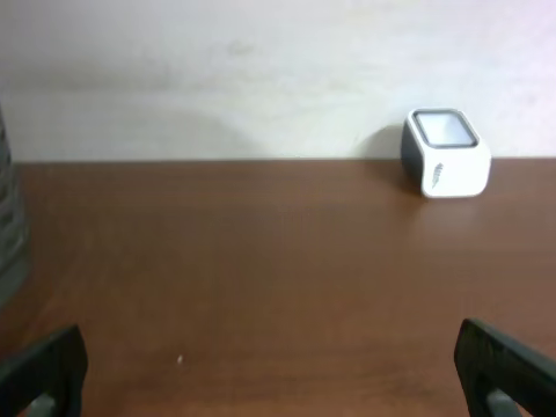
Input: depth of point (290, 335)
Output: Its depth is about 310 mm.
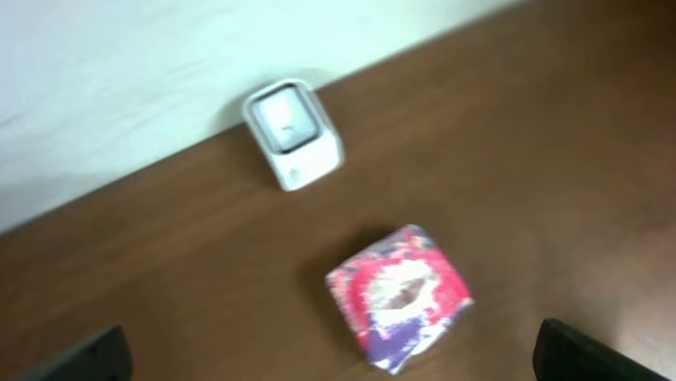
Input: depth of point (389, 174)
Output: Its depth is about 595 mm.
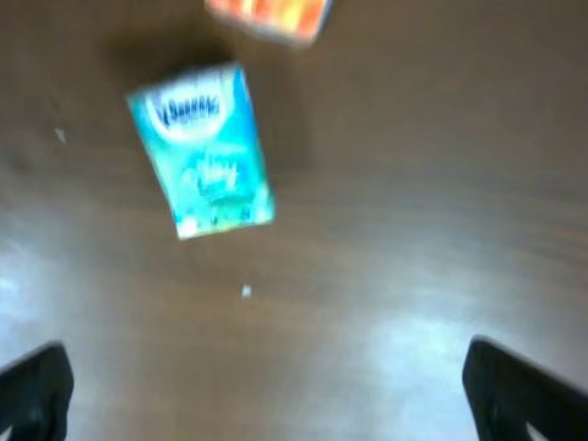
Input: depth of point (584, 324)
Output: Its depth is about 296 mm.
